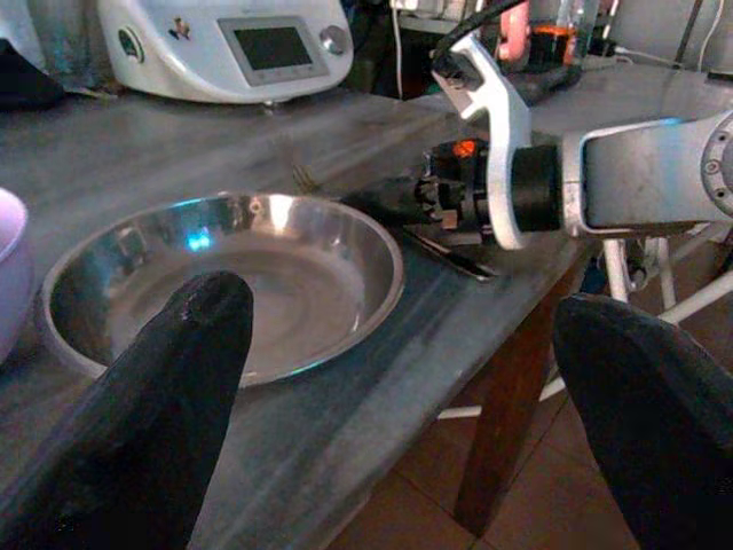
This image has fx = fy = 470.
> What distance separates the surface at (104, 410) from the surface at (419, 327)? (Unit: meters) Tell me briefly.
A string stretched from the surface at (104, 410) to the surface at (419, 327) would measure 0.179 m.
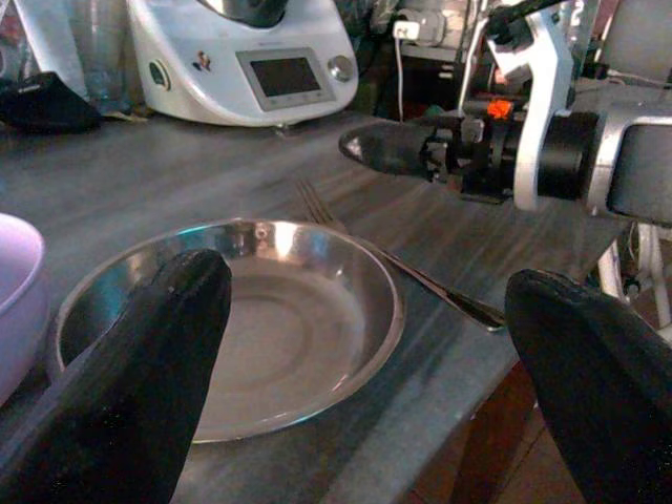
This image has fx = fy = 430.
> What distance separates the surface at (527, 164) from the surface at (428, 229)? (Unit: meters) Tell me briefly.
A string stretched from the surface at (527, 164) to the surface at (428, 229) would measure 0.121 m.
